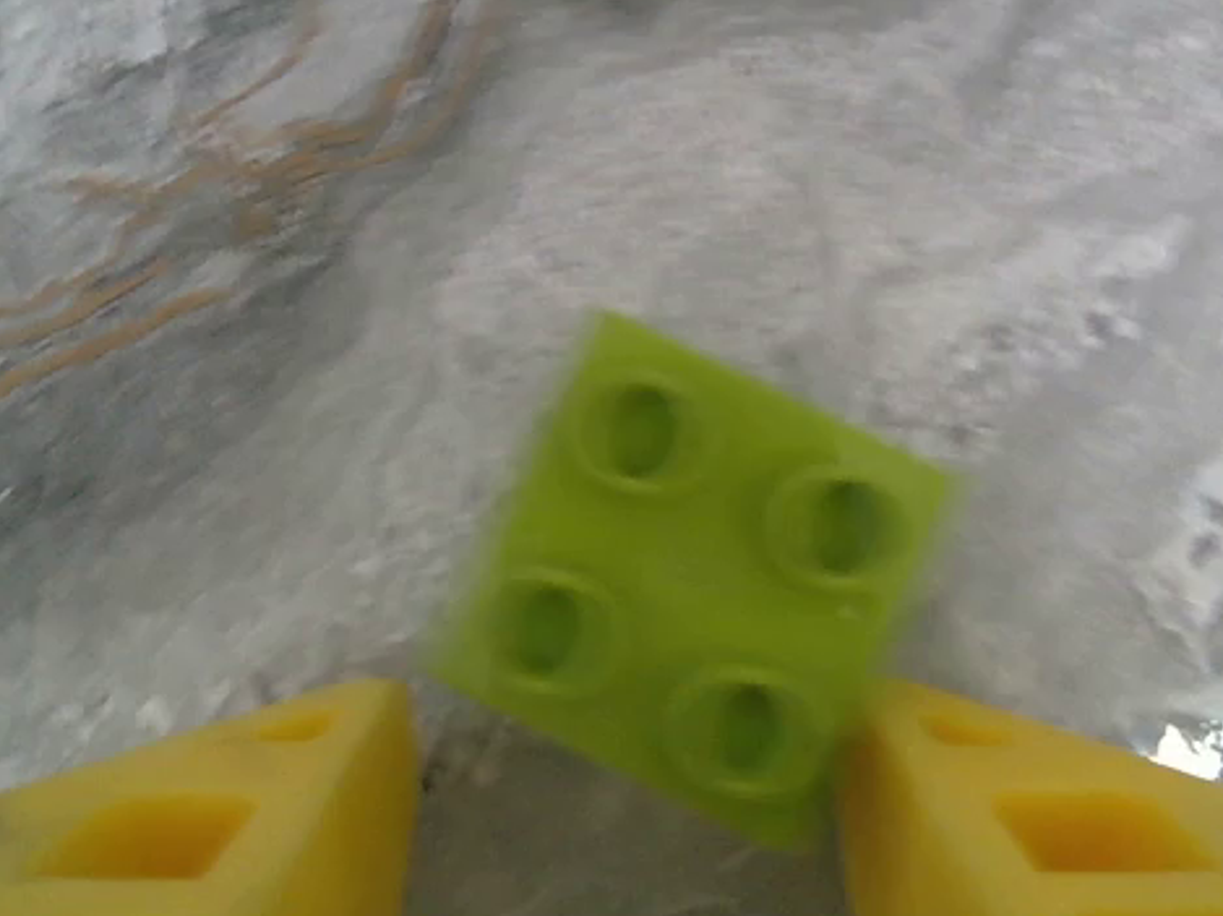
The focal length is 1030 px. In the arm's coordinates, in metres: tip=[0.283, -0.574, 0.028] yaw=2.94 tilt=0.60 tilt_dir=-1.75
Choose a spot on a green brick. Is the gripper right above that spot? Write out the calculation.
Green brick: at (694, 578)
Spot straight below the gripper: (621, 736)
Gap right in the image ≈ 0.005 m
Gap up in the image ≈ 0.015 m
Image right, in the arm's axes = (cos(yaw), sin(yaw)) = (cos(2.94), sin(2.94)) = (-0.980, 0.200)
Image up, in the arm's axes = (-sin(yaw), cos(yaw)) = (-0.200, -0.980)
Move = gap right × image right + gap up × image up = 0.005 × (-0.980, 0.200) + 0.015 × (-0.200, -0.980) = (-0.008, -0.014) m
New position = tip + move = (0.283, -0.574) + (-0.008, -0.014) = (0.275, -0.588) m
Length of the move = √((-0.008)² + (-0.014)²) = 0.016 m
Lined up (within 0.02 m)? 0.016 < 0.02, so yes
